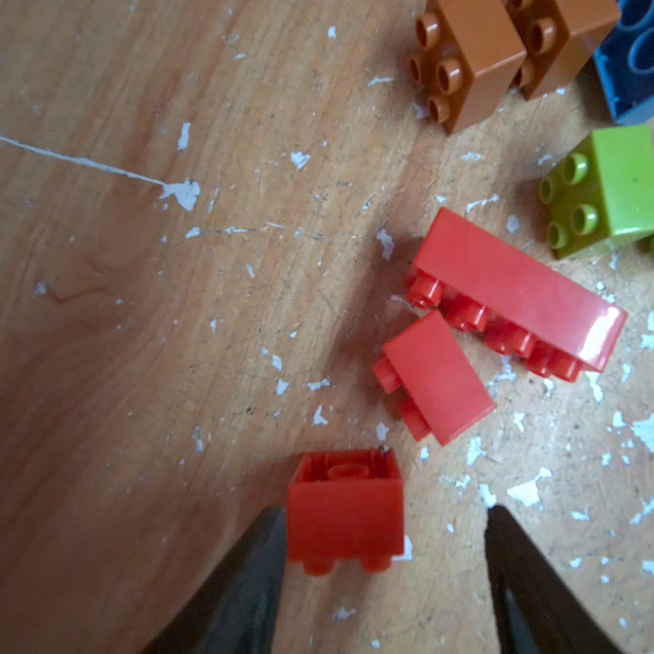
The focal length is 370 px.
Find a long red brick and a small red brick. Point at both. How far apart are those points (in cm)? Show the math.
Long red brick: at (516, 288), depth ≈ 11.0 cm
Small red brick: at (346, 509), depth ≈ 9.9 cm
Offset in the image plane ≈ 7.6 cm
Depth offset = 11.0 - 9.9 = 1.1 cm
Straight-line distance = √(offset in the image plane² + depth offset²) = √(7.6² + 1.1²) = 7.7 cm
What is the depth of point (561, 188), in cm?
13.0
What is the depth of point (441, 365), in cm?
10.7
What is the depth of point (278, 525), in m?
0.09
